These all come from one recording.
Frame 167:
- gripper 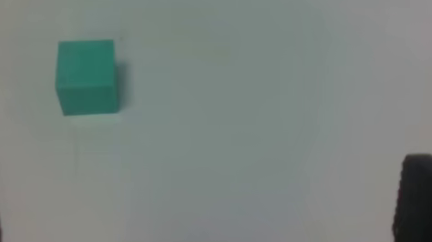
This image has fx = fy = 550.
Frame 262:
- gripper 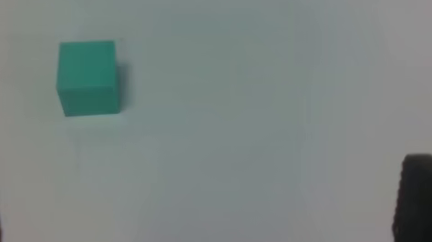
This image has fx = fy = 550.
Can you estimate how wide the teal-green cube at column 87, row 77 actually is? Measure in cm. 4.2 centimetres
